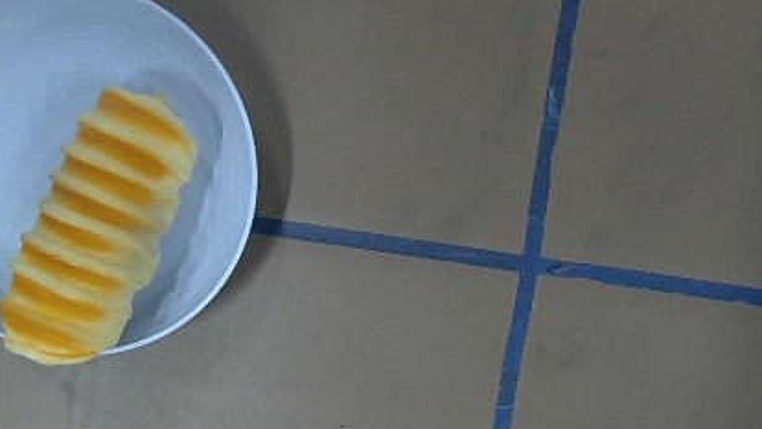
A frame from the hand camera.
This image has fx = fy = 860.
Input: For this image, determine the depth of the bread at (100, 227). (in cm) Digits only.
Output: 43.7
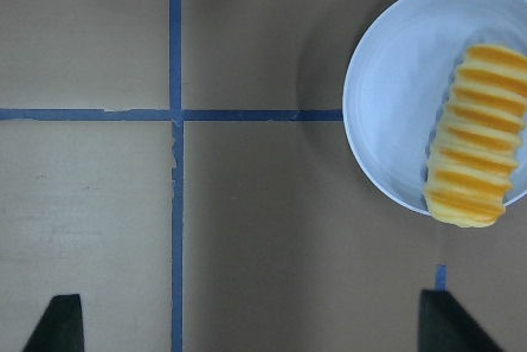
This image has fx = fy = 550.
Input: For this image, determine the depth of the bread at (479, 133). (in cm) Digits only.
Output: 43.6
